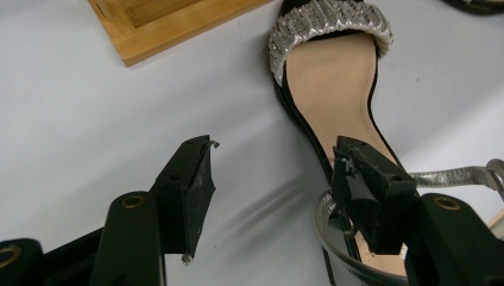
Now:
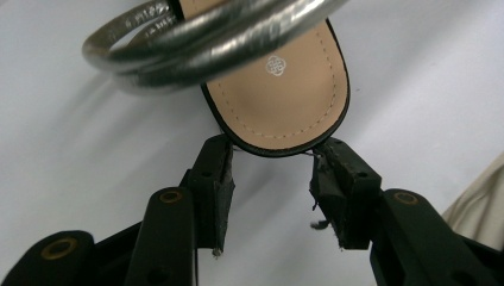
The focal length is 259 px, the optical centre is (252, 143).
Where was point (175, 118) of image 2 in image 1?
[255, 153]
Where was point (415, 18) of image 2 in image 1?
[424, 117]
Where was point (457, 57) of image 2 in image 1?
[452, 148]
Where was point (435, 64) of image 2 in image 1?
[437, 150]
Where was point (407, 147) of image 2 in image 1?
hidden
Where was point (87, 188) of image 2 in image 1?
hidden
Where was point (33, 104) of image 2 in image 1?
[159, 124]
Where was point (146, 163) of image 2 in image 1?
[229, 182]
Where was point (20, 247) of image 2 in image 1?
hidden
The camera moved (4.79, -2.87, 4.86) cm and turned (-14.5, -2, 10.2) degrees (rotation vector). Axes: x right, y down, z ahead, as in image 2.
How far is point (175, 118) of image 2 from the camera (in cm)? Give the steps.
Same point in image 1: (255, 153)
Lens distortion: small
With the camera's turn undone = (255, 153) rotated by (14.5, 2, -10.2) degrees = (260, 85)
Disparity in x = 260 - 175 = 85 px
Pixels from centre = 260 - 252 = 8 px
Depth = (focal length * move right - pixels from centre * move ahead) / disparity = (259 * 4.79 - 8 * 4.86) / 85 = (1240.61 - 38.88) / 85 = 1201.73 / 85 = 14.1 cm
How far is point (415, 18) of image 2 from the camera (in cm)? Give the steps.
Same point in image 1: (424, 117)
Lens distortion: small
With the camera's turn undone = (424, 117) rotated by (14.5, 2, -10.2) degrees = (437, 11)
Disparity in x = 437 - 415 = 22 px
Pixels from centre = 437 - 252 = 185 px
Depth = (focal length * move right - pixels from centre * move ahead) / disparity = (259 * 4.79 - 185 * 4.86) / 22 = (1240.61 - 899.1) / 22 = 341.51 / 22 = 15.5 cm
